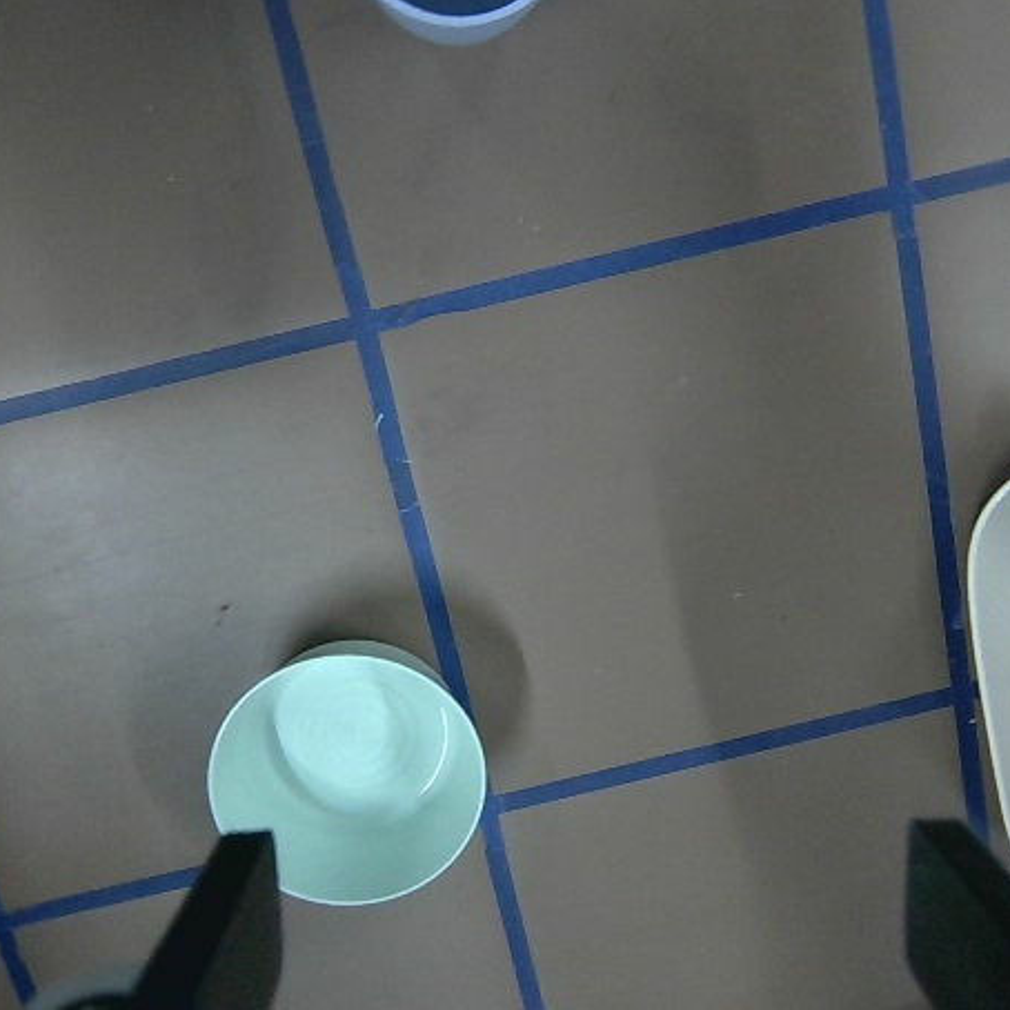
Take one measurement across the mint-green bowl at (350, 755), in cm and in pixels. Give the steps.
Physical size ≈ 11.4 cm
Edges: (271, 676), (426, 883)
Apparent size = √((426 - 271)² + (883 - 676)²) = 259 px
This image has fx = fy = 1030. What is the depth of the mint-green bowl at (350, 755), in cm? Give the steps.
Depth = focal length · physical size / apparent size = 1030 · 11.4 / 259 = 45.3 cm
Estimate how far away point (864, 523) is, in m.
0.474
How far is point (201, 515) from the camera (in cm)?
45.8
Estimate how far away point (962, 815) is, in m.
0.513
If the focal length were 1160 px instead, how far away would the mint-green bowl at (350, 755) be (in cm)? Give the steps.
Depth = focal length · physical size / apparent size = 1160 · 11.4 / 259 = 51.1 cm
